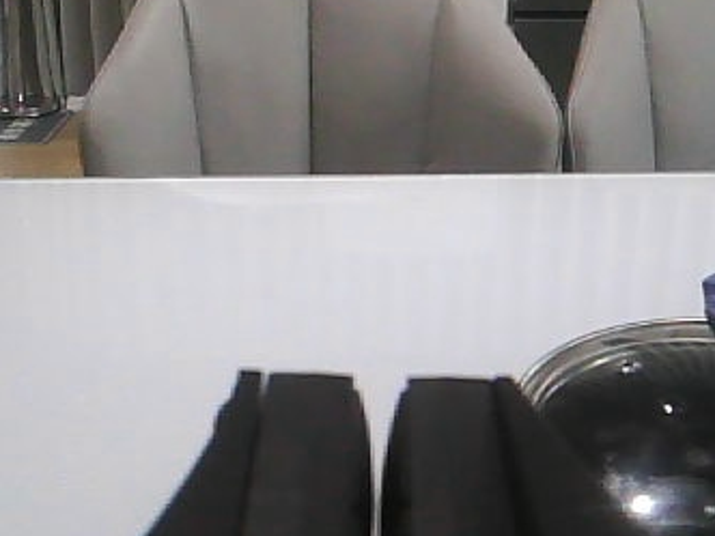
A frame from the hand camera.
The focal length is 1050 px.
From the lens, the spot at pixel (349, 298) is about 65.6 cm away.
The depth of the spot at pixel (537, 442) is 10.1 cm.
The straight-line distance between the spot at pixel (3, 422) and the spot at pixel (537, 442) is 45.9 cm.
